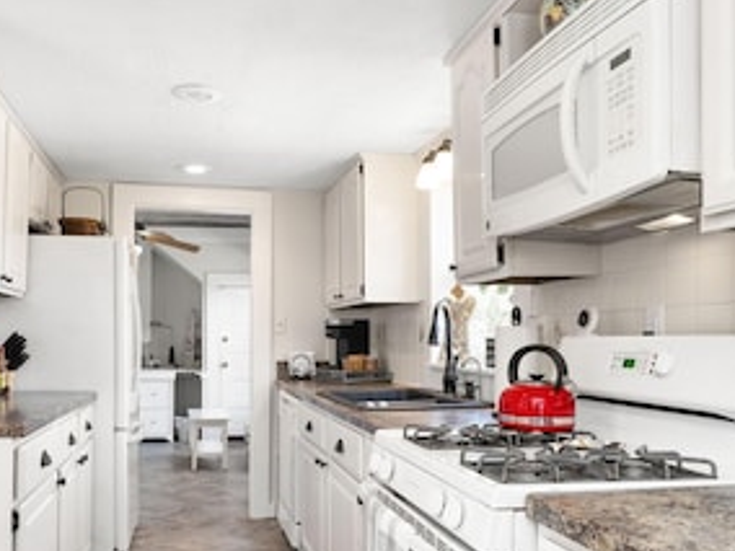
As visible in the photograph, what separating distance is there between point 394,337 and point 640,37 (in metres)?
2.86

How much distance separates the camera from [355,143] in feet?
11.8

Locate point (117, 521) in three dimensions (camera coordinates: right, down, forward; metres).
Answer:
(-1.28, 1.25, 3.25)

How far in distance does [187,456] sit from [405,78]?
480cm

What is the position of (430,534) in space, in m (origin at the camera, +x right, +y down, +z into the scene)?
(0.12, 0.54, 1.39)

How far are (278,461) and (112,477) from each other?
1118mm

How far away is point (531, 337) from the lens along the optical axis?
2.42m

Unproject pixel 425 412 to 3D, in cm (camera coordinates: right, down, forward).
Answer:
(20, 52, 253)

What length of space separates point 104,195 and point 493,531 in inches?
146

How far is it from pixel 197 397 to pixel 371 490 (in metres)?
6.24

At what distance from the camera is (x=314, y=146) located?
3599 millimetres

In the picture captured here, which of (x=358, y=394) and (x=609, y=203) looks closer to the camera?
(x=609, y=203)

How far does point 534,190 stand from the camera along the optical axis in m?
1.85

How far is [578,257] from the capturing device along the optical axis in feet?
7.06

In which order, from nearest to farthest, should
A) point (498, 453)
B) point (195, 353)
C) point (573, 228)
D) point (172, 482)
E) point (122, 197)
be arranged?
point (498, 453), point (573, 228), point (122, 197), point (172, 482), point (195, 353)

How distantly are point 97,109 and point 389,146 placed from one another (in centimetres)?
147

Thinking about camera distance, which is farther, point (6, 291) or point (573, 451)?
point (6, 291)

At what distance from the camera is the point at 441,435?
5.81 ft

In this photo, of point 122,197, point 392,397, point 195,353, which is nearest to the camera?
point 392,397

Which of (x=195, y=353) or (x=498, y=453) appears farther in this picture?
(x=195, y=353)

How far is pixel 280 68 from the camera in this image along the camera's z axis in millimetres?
2605

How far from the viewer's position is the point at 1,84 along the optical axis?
8.62 feet

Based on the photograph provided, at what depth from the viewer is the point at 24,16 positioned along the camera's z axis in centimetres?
213
